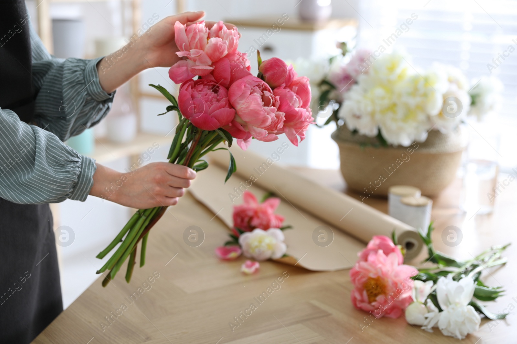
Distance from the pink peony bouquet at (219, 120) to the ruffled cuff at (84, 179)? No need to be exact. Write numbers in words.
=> twenty-four centimetres
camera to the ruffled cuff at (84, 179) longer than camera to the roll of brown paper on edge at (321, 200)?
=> no
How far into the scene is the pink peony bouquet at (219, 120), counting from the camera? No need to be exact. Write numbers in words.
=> one hundred sixteen centimetres
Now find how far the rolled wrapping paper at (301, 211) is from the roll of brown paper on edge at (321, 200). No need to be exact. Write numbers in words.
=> eight centimetres
